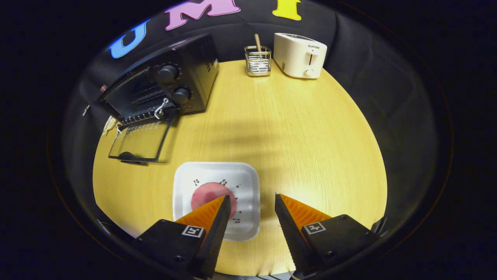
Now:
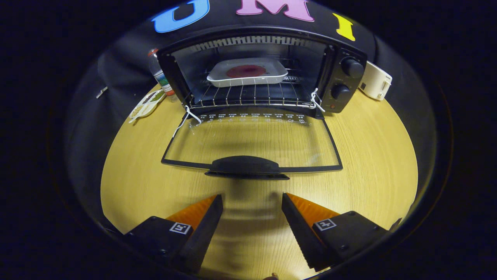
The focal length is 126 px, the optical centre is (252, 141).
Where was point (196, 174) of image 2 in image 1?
[123, 165]
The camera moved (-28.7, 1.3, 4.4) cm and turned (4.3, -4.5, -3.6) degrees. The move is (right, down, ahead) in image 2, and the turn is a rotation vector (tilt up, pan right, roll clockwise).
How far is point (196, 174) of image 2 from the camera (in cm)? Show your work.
Same point in image 1: (123, 165)
Lens distortion: too large to triangulate
Depth ≈ 18.4 cm
